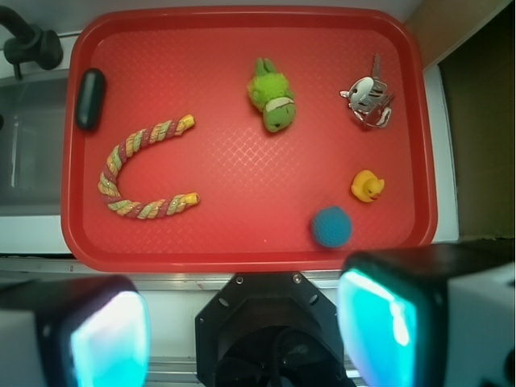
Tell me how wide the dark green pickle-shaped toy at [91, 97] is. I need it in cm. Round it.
3 cm
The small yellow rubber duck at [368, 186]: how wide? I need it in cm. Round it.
3 cm
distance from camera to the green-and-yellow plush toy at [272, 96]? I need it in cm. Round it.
27 cm
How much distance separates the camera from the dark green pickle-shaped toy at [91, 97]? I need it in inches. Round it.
11 in
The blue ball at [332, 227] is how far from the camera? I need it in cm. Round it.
27 cm
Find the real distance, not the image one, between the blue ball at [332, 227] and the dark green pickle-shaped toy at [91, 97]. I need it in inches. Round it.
12 in
